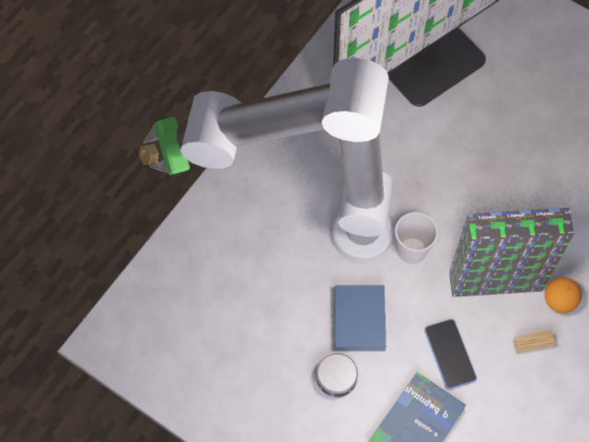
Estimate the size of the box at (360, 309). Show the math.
True span ~ 13.9 cm
Endpoints: (360, 285), (360, 350)
Span in the image = 350 - 285 = 65 px
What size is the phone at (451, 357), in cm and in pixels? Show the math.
True span ~ 14.0 cm
Endpoints: (438, 322), (462, 385)
Span in the image = sqrt((462 - 438)**2 + (385 - 322)**2) = 67 px
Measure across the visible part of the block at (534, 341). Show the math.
True span ~ 8.2 cm
Endpoints: (514, 345), (553, 338)
Span in the image = sqrt((553 - 514)**2 + (345 - 338)**2) = 40 px
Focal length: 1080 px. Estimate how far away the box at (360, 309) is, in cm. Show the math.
Depth = focal length * true span / span in the image = 1080 * 13.9 / 65 = 231.0 cm
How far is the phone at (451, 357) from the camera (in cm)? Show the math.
Depth = focal length * true span / span in the image = 1080 * 14.0 / 67 = 225.7 cm
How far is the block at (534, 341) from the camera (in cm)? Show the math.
Depth = focal length * true span / span in the image = 1080 * 8.2 / 40 = 221.4 cm
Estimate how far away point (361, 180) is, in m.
2.033
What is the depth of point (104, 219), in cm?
335.9
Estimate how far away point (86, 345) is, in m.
2.258
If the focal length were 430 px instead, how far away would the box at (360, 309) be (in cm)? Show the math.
Depth = focal length * true span / span in the image = 430 * 13.9 / 65 = 92.0 cm
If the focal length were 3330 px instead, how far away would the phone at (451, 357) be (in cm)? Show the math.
Depth = focal length * true span / span in the image = 3330 * 14.0 / 67 = 695.8 cm
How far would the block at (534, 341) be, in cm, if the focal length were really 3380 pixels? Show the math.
Depth = focal length * true span / span in the image = 3380 * 8.2 / 40 = 692.9 cm
